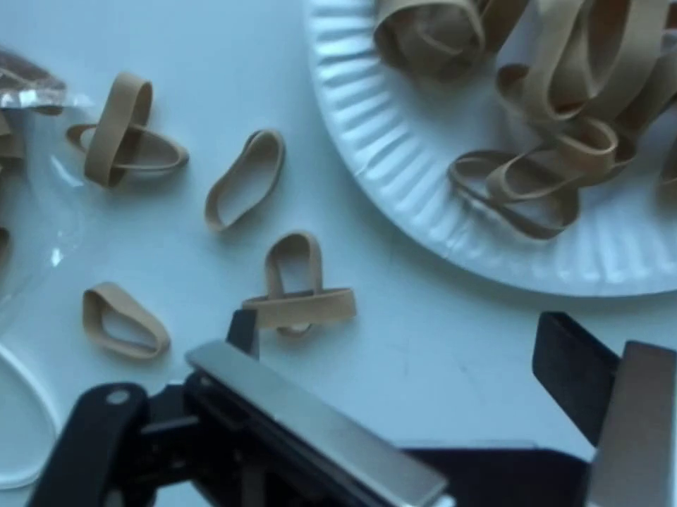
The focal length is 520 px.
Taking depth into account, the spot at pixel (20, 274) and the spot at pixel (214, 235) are 12 cm apart.
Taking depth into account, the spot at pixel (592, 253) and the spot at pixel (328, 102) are 12 cm apart.
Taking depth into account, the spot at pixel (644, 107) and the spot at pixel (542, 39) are 4 cm apart.
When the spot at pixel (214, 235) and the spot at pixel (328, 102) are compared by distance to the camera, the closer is the spot at pixel (328, 102).
